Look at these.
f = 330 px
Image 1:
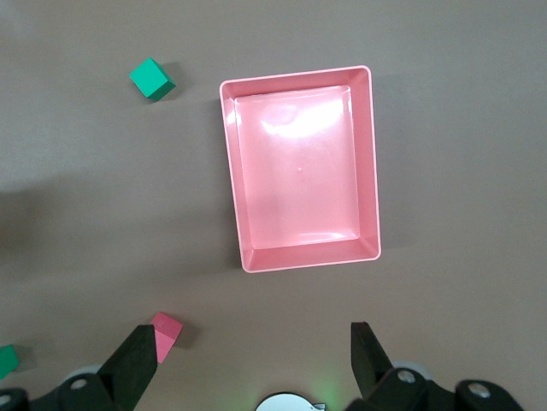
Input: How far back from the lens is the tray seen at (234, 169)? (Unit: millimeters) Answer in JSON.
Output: {"answer_mm": 575}
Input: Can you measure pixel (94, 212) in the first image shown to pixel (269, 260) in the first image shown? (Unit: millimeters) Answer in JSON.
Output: {"answer_mm": 363}
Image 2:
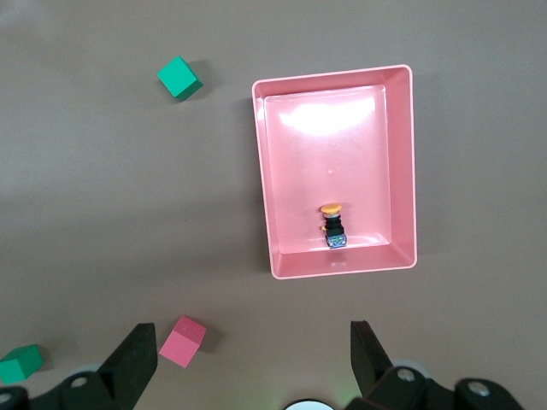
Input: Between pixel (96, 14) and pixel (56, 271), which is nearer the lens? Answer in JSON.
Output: {"answer": "pixel (96, 14)"}
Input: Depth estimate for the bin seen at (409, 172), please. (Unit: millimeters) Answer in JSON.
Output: {"answer_mm": 527}
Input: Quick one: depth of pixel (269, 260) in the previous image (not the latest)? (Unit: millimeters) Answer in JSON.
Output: {"answer_mm": 606}
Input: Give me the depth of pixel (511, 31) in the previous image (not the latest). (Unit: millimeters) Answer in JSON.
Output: {"answer_mm": 590}
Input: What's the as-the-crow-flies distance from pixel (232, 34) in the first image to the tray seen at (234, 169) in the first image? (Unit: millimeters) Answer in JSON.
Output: {"answer_mm": 247}
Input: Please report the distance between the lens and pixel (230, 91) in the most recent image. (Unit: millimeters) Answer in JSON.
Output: {"answer_mm": 590}
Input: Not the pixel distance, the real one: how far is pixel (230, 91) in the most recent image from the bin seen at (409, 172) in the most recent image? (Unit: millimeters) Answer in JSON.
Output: {"answer_mm": 338}
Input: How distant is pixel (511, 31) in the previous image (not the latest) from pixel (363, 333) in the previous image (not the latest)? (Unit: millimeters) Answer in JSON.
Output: {"answer_mm": 703}
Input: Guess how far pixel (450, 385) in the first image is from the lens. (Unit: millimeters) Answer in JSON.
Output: {"answer_mm": 727}
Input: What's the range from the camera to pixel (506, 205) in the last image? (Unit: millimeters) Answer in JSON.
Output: {"answer_mm": 615}
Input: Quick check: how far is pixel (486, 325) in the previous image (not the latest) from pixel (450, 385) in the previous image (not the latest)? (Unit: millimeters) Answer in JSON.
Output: {"answer_mm": 159}
